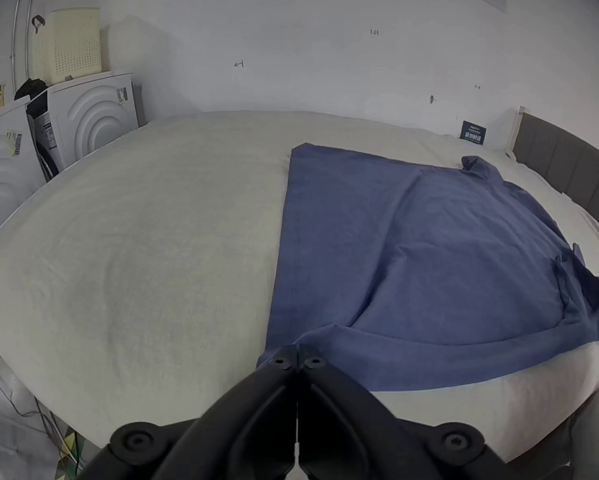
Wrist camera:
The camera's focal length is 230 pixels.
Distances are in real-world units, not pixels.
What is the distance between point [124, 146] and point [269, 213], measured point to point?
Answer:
Around 656 mm, point to point.
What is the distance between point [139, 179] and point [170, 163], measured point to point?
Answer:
Around 78 mm, point to point.
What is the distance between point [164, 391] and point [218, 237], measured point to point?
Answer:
Around 167 mm, point to point.
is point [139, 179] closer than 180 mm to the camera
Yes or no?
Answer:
No
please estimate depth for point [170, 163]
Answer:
413 mm.
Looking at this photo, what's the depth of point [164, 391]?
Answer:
121 mm or so.
